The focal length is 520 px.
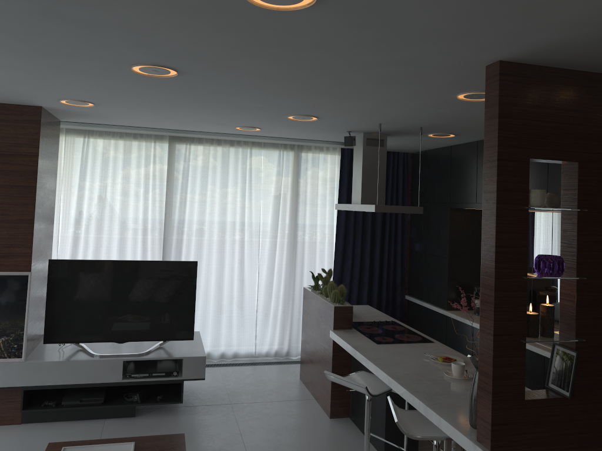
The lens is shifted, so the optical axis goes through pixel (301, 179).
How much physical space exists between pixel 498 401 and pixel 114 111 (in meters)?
3.53

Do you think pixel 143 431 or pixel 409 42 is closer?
pixel 409 42

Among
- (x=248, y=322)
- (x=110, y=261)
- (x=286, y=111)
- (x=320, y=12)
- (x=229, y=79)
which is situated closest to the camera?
(x=320, y=12)

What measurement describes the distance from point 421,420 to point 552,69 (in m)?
2.04

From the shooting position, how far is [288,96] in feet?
11.3

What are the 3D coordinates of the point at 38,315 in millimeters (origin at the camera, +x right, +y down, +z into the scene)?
(-2287, 1185, 4525)

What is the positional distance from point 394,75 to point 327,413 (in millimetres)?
3150

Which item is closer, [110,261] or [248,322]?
[110,261]

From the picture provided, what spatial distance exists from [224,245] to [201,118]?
1.97m

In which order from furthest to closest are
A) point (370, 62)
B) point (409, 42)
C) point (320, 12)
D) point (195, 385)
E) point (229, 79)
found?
point (195, 385) → point (229, 79) → point (370, 62) → point (409, 42) → point (320, 12)

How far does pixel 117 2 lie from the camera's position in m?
1.91

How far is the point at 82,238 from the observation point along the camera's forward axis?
572 centimetres

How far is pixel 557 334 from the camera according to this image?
2547mm

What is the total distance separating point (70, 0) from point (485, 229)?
2.02 m

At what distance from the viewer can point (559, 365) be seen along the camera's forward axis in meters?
2.54

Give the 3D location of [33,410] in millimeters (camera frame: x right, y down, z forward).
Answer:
(-2113, 1830, 4098)

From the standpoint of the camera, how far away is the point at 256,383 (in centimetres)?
527

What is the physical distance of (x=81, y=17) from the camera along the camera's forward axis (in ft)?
6.85

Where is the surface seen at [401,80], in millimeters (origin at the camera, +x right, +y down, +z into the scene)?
(561, -552, 2889)

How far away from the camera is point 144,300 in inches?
179

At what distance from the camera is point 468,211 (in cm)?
570

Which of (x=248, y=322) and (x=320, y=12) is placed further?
(x=248, y=322)

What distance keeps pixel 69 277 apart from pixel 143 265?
60 centimetres
